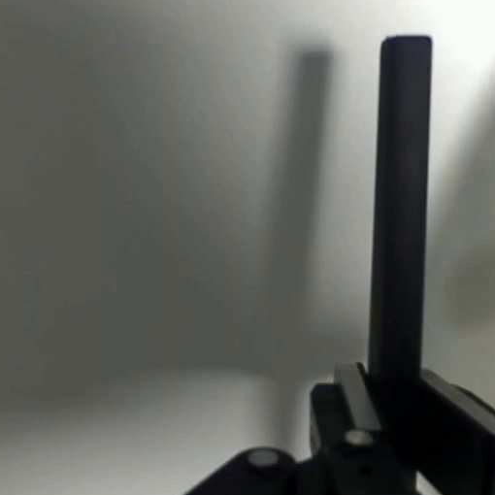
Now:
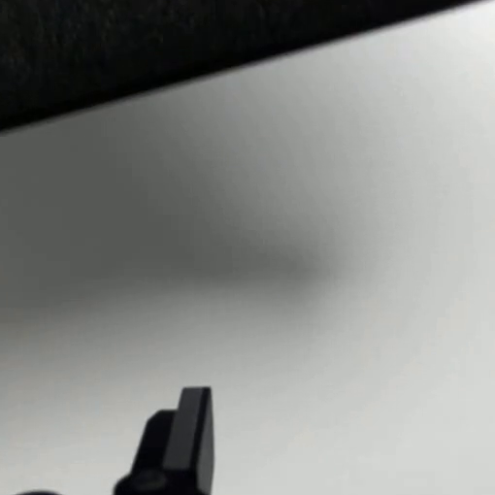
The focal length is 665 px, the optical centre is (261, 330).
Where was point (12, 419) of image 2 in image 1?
out of view
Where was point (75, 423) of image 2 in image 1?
out of view
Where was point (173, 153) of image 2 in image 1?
out of view
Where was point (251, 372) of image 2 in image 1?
out of view
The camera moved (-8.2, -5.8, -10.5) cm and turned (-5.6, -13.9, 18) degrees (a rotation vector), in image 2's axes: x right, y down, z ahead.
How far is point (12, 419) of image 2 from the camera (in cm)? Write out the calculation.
In image 1: out of view, so can't triangulate
Estimated depth ≈ 28.3 cm
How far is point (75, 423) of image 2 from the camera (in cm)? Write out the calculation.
In image 1: out of view, so can't triangulate
Estimated depth ≈ 28.4 cm
